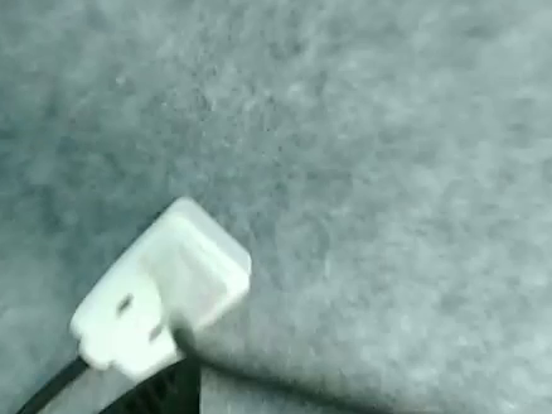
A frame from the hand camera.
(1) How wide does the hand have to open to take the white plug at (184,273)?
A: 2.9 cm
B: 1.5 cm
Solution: A
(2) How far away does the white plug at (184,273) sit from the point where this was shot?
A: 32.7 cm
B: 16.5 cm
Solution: B
